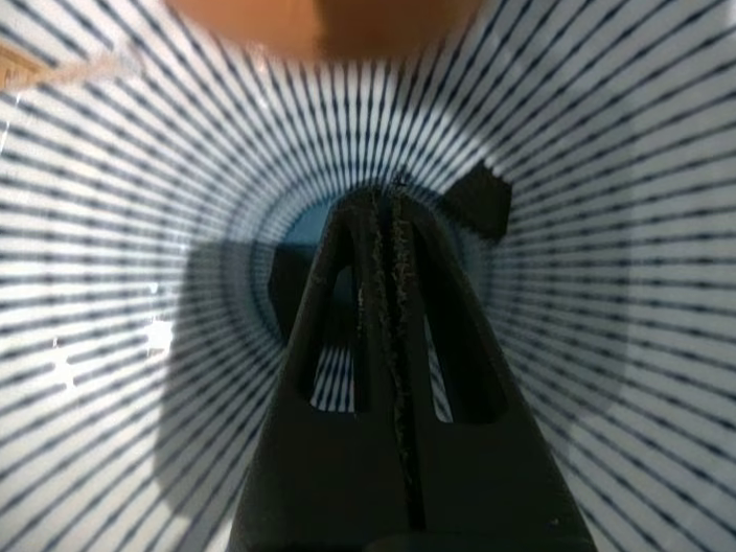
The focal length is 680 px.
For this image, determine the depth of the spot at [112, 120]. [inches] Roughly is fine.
5 in
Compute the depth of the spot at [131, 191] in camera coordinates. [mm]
127 mm
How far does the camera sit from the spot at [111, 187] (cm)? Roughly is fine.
13 cm
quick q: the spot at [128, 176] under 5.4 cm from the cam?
nope
